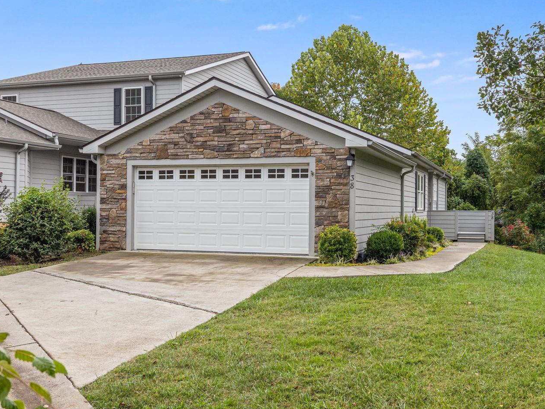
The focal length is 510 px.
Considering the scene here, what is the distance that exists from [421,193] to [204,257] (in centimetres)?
994

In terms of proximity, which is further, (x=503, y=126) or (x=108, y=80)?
(x=108, y=80)

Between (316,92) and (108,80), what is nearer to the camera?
(108,80)

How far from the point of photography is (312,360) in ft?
15.4

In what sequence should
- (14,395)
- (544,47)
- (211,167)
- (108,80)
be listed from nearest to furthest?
(14,395) → (544,47) → (211,167) → (108,80)

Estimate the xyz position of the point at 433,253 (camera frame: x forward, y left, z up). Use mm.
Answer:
(13785, -4476, -1361)

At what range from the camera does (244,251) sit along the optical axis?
41.0 feet

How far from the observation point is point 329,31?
2996cm

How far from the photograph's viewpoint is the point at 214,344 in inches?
210

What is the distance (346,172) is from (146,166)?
5180mm

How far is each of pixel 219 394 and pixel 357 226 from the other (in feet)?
25.9

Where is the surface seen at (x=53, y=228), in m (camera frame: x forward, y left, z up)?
(12.17, 4.84, -0.54)

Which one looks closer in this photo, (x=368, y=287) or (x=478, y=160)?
(x=368, y=287)

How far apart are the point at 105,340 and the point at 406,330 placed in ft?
10.5

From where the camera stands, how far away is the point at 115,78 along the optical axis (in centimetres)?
1981

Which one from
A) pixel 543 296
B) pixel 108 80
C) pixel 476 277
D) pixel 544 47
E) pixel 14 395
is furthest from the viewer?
pixel 108 80

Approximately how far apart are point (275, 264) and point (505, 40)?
6809mm

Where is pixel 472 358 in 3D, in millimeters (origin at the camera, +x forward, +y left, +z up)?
(4580, -1857, -1435)

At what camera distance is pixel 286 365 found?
15.1 feet

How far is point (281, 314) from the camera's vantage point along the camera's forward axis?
21.2 ft

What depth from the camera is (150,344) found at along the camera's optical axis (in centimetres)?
546

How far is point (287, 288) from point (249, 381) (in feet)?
12.5

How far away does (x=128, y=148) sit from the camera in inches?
533
